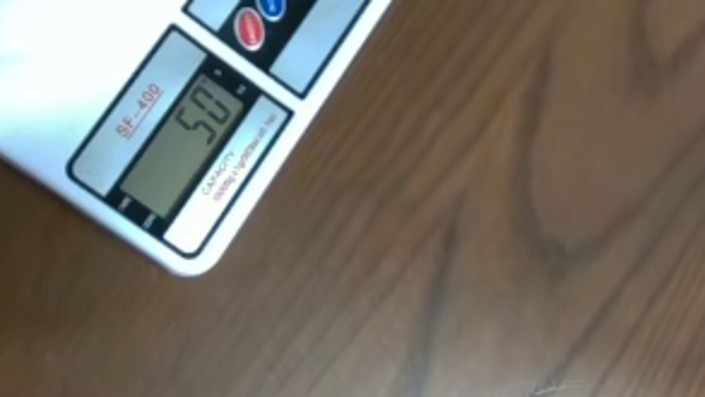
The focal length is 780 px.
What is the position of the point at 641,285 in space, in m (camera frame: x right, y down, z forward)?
(0.115, 0.035, 0.330)

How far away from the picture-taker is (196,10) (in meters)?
0.282

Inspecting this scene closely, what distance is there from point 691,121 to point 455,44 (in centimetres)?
10.8

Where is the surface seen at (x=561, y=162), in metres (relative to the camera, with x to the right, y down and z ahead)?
(0.084, -0.015, 0.332)

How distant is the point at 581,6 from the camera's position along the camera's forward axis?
13.75 inches

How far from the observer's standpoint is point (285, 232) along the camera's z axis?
29.6cm

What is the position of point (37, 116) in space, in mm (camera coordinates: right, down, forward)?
(-108, -28, 258)

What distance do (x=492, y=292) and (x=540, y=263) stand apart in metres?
0.024

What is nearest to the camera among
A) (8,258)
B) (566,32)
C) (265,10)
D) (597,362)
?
(8,258)

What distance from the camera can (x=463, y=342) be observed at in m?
0.306

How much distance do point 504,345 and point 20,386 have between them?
181 mm

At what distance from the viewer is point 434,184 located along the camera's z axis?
1.036 feet

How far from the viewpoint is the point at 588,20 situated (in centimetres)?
34.9

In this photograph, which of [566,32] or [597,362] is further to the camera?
[566,32]

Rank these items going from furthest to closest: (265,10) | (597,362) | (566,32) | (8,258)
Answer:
(566,32) > (597,362) > (265,10) > (8,258)

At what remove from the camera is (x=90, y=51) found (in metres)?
0.267

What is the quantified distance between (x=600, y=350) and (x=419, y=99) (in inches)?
4.81

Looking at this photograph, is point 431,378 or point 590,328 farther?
point 590,328

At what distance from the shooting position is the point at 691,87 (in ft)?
1.165

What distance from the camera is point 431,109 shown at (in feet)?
1.056

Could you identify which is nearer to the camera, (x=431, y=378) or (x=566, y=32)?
(x=431, y=378)

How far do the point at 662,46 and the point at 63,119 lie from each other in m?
0.253

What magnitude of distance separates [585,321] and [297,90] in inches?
5.76
